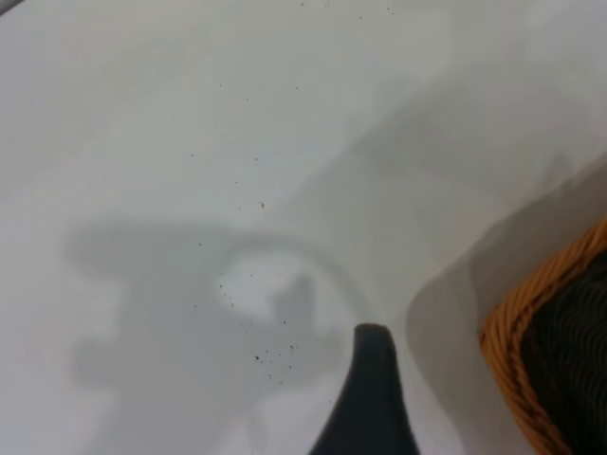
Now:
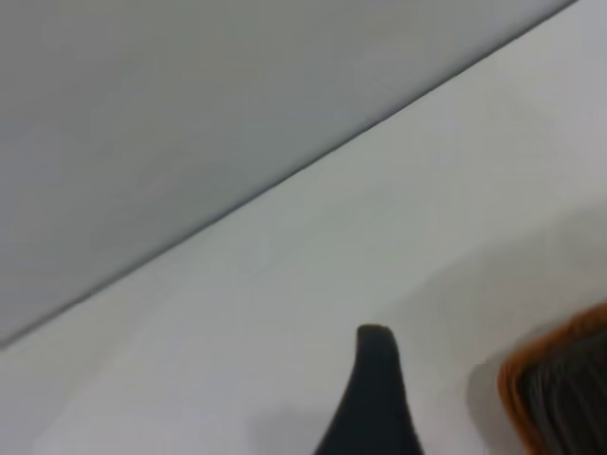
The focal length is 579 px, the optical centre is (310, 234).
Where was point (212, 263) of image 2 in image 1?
out of view
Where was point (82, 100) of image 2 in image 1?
out of view
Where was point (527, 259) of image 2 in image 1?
[469, 114]
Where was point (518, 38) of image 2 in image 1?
out of view
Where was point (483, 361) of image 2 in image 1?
[412, 276]
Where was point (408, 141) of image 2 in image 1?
out of view
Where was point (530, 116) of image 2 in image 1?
out of view
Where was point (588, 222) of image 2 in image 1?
[549, 51]
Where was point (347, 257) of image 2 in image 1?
[190, 127]
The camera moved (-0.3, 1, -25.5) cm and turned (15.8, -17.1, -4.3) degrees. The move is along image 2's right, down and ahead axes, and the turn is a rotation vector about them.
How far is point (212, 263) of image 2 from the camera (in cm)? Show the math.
Match in image 1: out of view, so can't triangulate
Estimated depth ≈ 63.7 cm
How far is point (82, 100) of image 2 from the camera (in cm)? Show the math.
Match in image 1: out of view, so can't triangulate
Estimated depth ≈ 47.7 cm
